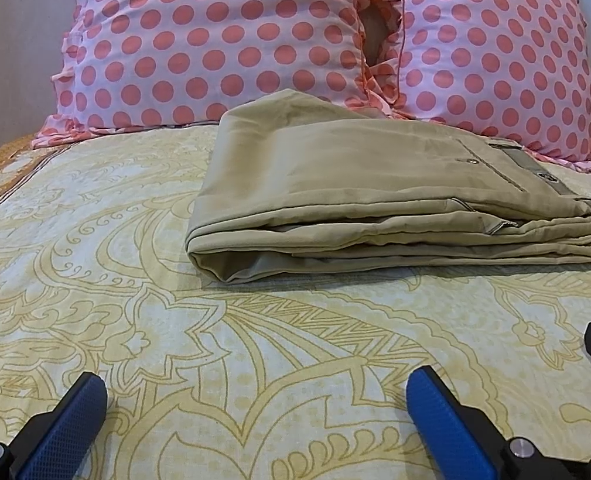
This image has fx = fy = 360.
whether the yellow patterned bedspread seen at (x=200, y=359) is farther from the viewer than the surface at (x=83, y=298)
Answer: no
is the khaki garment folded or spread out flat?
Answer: The khaki garment is folded.
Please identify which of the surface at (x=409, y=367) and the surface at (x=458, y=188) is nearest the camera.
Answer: the surface at (x=409, y=367)
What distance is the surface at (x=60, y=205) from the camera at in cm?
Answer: 23.7 centimetres
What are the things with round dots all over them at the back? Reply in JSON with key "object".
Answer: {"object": "pillows"}
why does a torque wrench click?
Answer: It clicks to tell you the set torque has been reached.
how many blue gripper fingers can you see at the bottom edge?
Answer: There are two blue gripper fingers.
